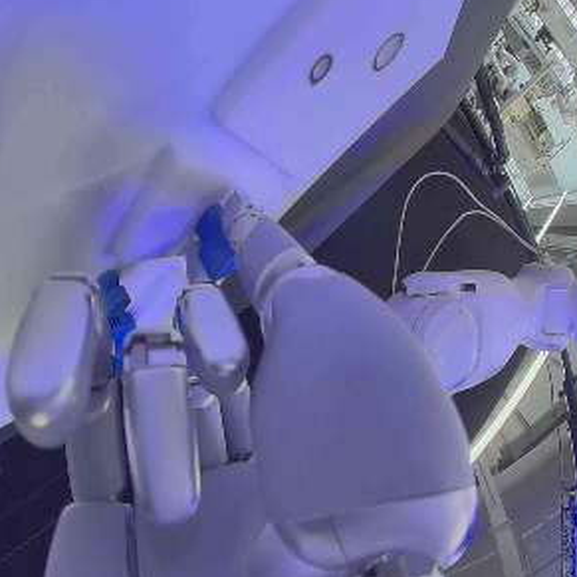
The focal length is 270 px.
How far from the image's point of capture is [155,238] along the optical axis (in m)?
0.118

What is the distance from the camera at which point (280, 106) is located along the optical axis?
10.6cm

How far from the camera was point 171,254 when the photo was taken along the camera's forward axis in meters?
0.145

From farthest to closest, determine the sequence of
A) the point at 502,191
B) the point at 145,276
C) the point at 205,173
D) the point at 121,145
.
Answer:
the point at 502,191
the point at 145,276
the point at 205,173
the point at 121,145

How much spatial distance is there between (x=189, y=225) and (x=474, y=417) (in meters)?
1.457

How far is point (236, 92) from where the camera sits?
0.084 m

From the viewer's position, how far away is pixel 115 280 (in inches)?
4.67

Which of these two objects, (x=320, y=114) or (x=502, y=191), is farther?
(x=502, y=191)

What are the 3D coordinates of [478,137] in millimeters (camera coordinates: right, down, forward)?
(523, -332, 591)

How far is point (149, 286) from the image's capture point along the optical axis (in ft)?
0.538

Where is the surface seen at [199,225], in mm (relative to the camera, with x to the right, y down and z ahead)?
(-47, -27, 136)

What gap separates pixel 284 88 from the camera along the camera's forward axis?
98 millimetres

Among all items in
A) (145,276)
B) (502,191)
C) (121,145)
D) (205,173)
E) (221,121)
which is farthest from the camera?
(502,191)

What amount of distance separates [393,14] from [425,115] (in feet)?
0.945

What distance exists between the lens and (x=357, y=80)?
127 mm

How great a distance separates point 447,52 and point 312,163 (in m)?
0.160

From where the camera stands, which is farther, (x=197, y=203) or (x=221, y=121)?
(x=197, y=203)

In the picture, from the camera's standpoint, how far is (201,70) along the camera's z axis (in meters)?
0.068

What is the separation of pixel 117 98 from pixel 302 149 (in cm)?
11.8

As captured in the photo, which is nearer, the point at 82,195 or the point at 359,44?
the point at 82,195

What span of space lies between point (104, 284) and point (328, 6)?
13.5 cm

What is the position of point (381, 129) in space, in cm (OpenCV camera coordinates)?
(9.3, -12.6, 24.2)

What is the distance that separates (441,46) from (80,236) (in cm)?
25.6
